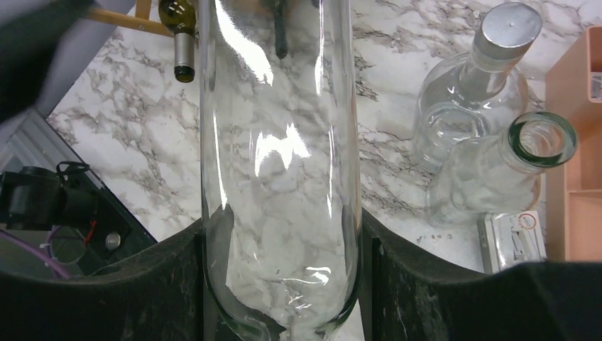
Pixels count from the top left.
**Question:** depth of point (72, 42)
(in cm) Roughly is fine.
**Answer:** 63 cm

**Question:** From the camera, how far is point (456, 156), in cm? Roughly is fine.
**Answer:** 23 cm

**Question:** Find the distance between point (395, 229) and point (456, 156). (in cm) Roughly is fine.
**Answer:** 19 cm

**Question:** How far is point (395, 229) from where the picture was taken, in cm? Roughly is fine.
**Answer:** 40 cm

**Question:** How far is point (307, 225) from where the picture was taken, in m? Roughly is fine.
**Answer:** 0.09 m

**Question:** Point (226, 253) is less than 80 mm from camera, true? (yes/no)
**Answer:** no

